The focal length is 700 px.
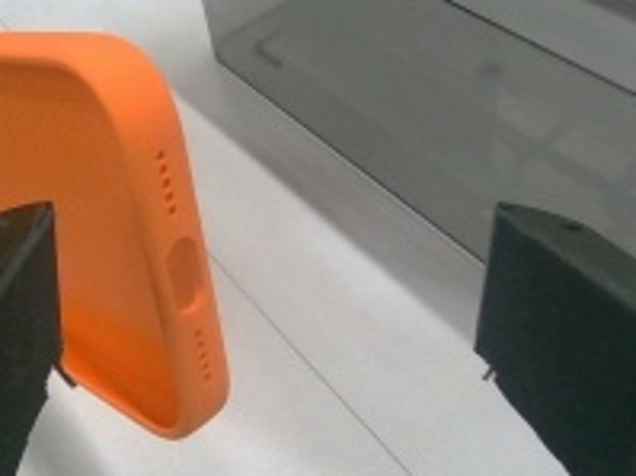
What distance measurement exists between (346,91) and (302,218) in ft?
0.17

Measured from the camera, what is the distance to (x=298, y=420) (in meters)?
0.23

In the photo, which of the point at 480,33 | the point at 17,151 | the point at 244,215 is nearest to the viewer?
the point at 17,151

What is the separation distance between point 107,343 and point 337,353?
0.10m

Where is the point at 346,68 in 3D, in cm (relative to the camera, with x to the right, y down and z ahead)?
(0.9, -6.1, 25.2)

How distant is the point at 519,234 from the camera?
95 millimetres

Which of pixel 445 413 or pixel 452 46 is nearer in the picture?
pixel 452 46

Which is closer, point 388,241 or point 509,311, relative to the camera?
point 509,311

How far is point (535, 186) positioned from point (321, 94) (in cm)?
9.7

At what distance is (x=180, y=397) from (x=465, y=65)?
12.6 cm

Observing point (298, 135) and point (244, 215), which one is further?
point (298, 135)

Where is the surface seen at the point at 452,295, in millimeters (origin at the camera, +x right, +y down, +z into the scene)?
(45, 20, 253)

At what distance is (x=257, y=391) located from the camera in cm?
23.3

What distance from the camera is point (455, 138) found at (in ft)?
0.75

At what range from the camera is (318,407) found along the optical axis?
0.752ft

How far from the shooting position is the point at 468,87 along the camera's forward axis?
0.21 m

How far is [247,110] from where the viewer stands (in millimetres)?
317

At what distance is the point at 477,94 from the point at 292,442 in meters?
0.12

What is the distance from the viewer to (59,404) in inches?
9.10

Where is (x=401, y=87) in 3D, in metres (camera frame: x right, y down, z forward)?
(0.026, -0.049, 0.233)

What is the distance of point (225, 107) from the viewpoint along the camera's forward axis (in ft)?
1.05

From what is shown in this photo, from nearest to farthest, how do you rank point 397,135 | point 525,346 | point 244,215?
point 525,346, point 397,135, point 244,215

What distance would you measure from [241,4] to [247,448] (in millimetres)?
176
